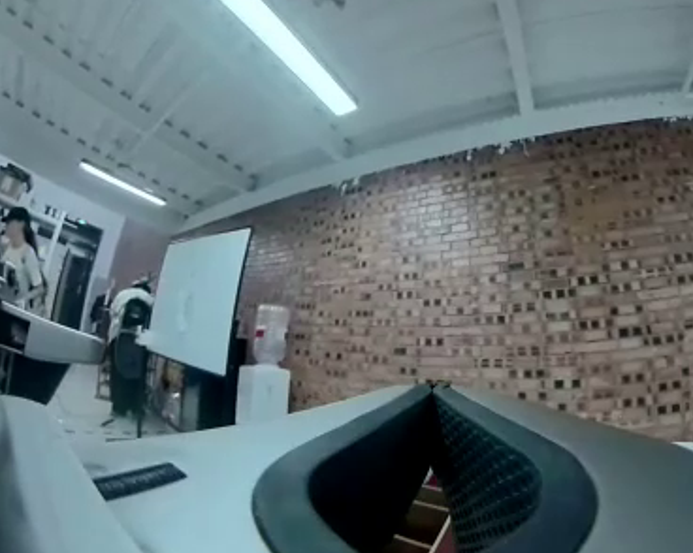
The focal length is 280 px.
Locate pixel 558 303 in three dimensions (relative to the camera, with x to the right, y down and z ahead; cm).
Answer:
(122.3, 19.9, 137.7)

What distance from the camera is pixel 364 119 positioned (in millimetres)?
2550

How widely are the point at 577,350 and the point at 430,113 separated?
2312 mm

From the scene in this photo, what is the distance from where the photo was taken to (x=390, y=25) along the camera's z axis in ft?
5.060

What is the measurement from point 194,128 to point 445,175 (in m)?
2.896

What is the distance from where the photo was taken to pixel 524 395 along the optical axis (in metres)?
1.399

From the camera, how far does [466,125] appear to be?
7.166 ft

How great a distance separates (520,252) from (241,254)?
183.4 cm

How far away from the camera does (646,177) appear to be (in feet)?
3.624

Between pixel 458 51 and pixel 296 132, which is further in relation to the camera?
pixel 296 132

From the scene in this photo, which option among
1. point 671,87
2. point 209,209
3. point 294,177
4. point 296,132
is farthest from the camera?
point 209,209

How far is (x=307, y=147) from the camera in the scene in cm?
312.3

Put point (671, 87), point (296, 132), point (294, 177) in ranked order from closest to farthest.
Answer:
point (671, 87) → point (296, 132) → point (294, 177)

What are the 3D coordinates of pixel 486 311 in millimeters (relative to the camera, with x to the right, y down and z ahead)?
(864, 240, 1646)

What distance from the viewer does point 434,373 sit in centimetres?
177.9

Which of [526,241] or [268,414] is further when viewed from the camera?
[268,414]

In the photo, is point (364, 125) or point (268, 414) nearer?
point (268, 414)

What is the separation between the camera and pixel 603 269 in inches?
48.56

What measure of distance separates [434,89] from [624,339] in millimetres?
2354

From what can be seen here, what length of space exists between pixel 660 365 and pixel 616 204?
41.22 inches

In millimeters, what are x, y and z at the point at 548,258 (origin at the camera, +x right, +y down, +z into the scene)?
(1233, -85, 1460)

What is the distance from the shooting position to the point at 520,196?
1653 mm

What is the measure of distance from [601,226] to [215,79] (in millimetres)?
3366
